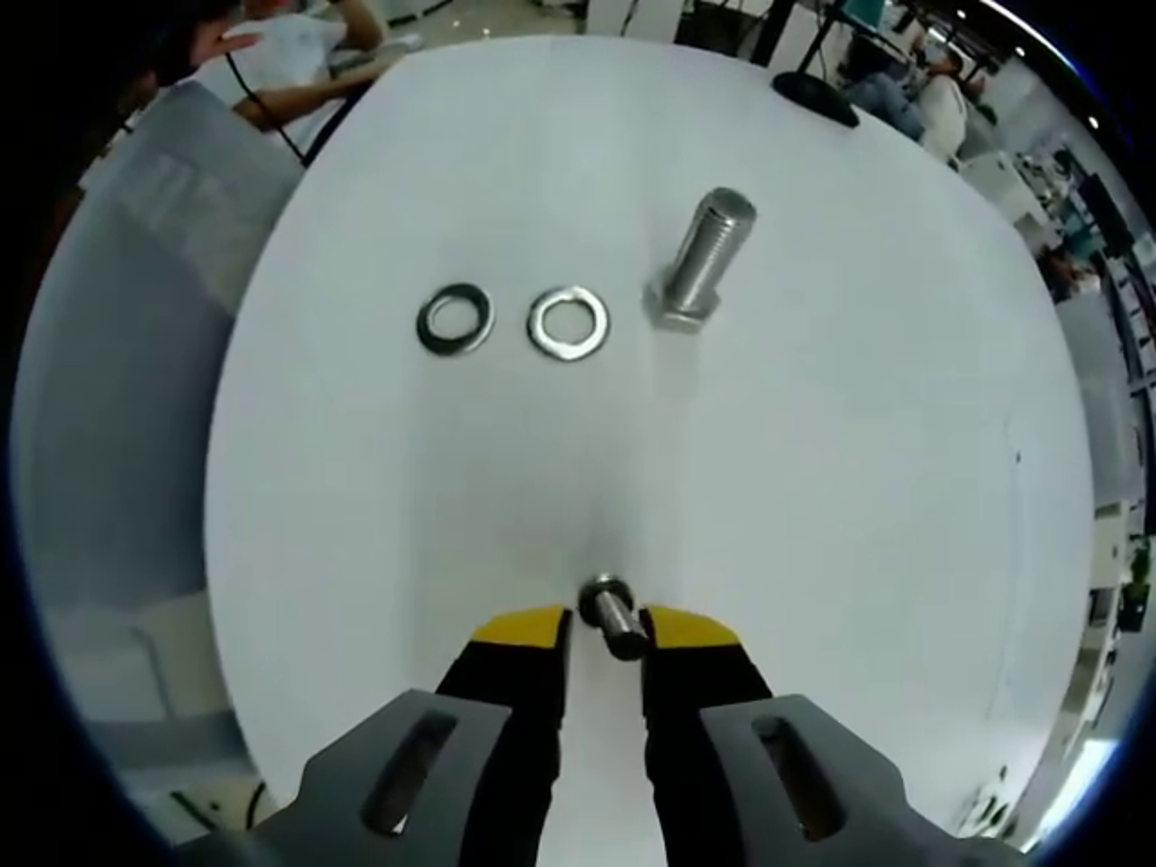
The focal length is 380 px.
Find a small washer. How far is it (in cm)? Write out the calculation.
Location: (555, 347)
Opposite edges: (528, 323), (609, 323)
Apparent size = 609 - 528 = 81 px
Actual size ~ 3.4 cm
Depth = focal length * actual size / apparent size = 380 * 3.4 / 81 = 16.0 cm
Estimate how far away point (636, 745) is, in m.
0.123
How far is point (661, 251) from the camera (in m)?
0.169
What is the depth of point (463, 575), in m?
0.134
